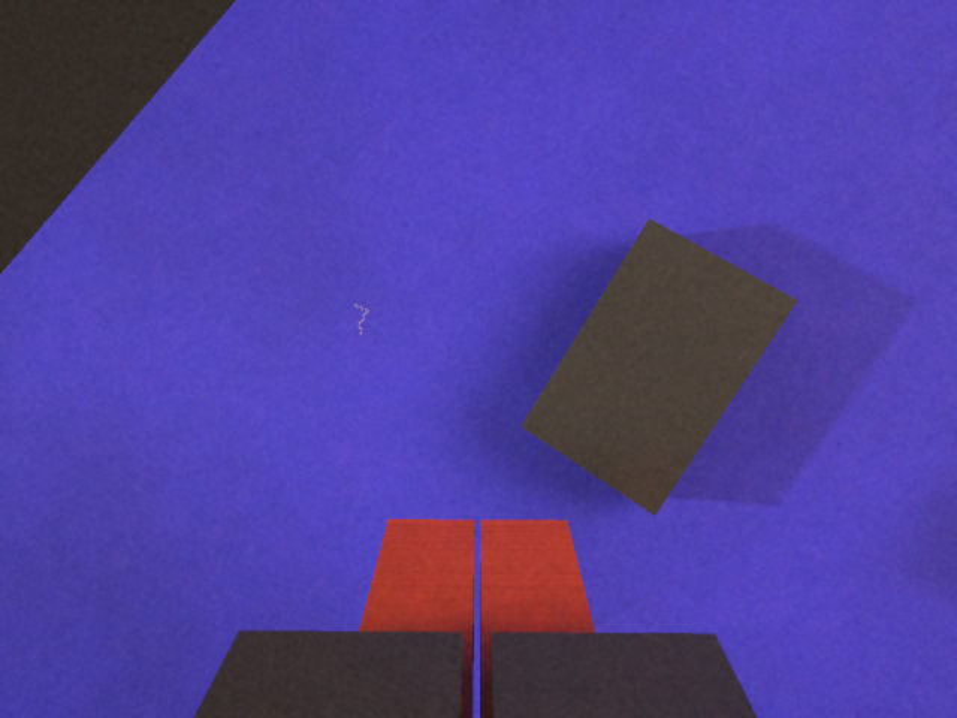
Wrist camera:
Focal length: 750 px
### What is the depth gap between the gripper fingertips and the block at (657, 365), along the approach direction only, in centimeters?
Still 5.0 cm.

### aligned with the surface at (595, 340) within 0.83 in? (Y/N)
N

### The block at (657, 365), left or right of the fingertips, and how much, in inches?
For the block at (657, 365): 1.5 in to the right.

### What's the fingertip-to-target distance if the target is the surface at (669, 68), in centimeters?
Something like 13.1 cm.

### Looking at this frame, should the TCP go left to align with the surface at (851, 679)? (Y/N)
N

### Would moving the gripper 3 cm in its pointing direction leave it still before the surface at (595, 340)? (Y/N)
Y

